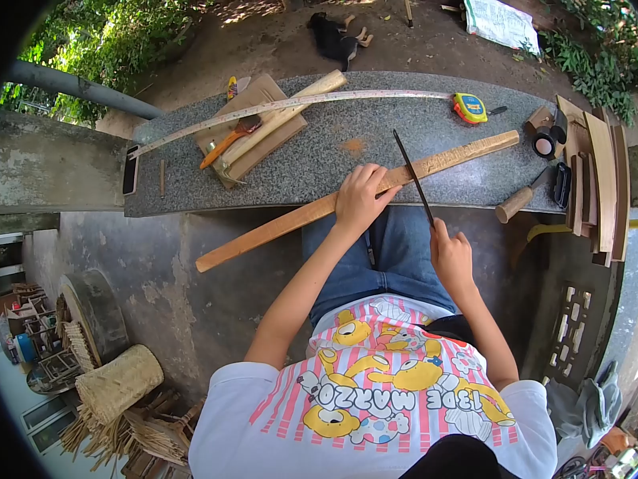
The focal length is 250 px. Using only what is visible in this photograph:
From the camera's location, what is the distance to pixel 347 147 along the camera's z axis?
454 mm

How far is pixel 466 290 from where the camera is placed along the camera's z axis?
0.335 metres

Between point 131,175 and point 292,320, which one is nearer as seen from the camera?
point 292,320

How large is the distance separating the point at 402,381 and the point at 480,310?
8.42 inches

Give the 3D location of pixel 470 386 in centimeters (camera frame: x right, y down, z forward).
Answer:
(15.6, 15.7, 18.6)

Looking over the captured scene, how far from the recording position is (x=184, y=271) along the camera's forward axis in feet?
4.093

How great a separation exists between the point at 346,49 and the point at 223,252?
64.05 inches

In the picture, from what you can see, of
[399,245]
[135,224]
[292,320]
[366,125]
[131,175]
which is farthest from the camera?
[135,224]

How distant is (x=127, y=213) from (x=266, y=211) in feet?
2.069

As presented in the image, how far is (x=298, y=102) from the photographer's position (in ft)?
1.360

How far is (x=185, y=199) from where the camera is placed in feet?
1.760

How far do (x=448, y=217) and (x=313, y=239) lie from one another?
721 mm

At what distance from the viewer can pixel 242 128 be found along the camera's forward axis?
42.4cm

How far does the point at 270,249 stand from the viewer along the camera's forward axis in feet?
3.679

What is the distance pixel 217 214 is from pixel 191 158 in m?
0.659

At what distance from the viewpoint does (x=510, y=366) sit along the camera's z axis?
29.4 centimetres

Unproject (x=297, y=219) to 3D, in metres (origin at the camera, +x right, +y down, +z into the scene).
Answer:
(-0.040, -0.037, 0.454)

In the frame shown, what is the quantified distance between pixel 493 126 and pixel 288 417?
61.8 centimetres

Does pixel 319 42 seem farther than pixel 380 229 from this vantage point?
Yes

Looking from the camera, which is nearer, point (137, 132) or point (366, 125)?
point (366, 125)

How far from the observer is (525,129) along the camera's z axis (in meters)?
0.356

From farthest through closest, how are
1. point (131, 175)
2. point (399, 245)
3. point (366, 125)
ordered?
point (131, 175)
point (399, 245)
point (366, 125)

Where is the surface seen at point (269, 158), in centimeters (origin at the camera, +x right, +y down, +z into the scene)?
(-10.5, -17.0, 48.8)
